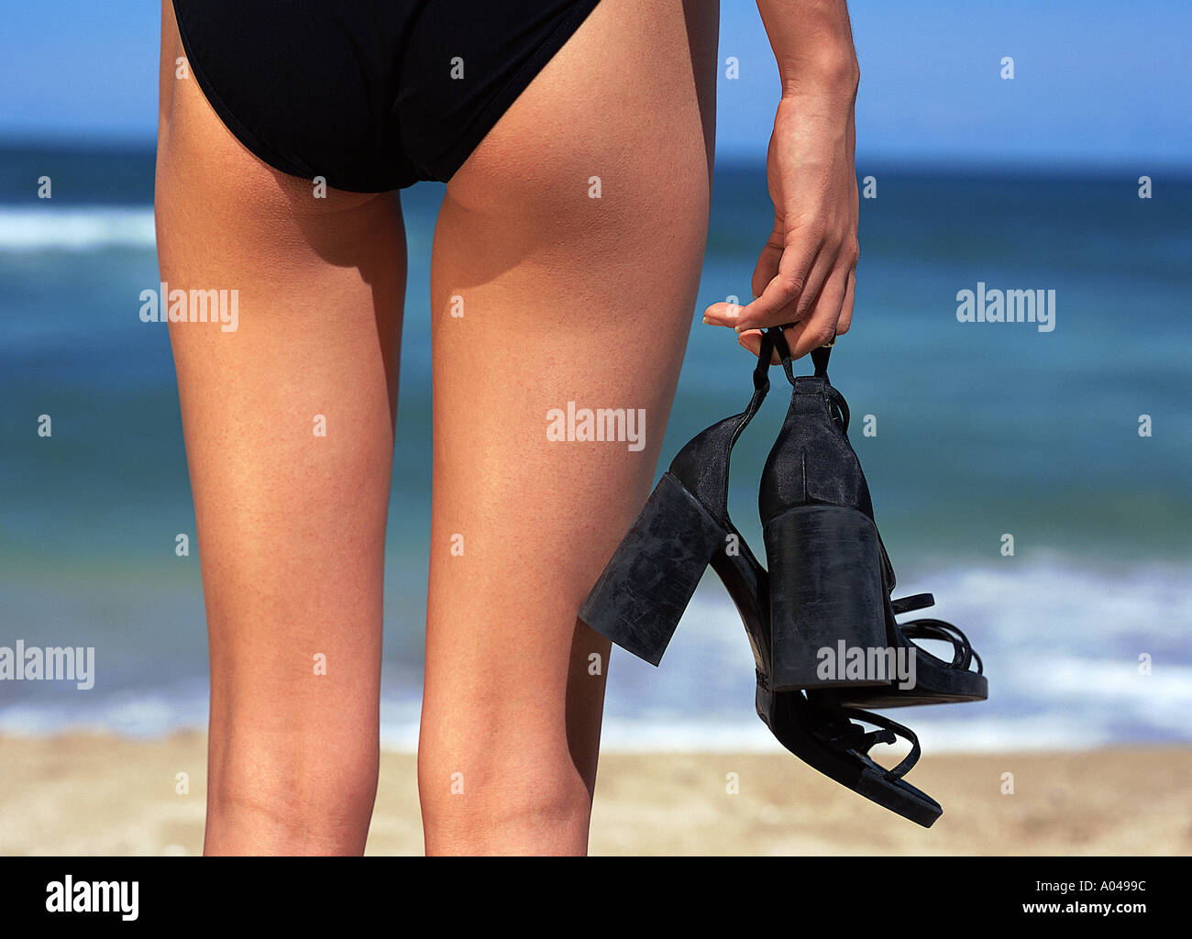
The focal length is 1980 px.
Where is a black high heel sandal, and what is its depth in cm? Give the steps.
Pixel: (668, 591)
Edges: (655, 488), (919, 823)
Size in the image = sqrt((919 - 655)**2 + (823 - 488)**2) = 427 px
Actual size ~ 22.5 cm
Distance = focal length * actual size / size in the image = 1980 * 22.5 / 427 = 104.3 cm
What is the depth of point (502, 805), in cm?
104.3
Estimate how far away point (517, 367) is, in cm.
99.5
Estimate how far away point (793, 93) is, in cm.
99.4
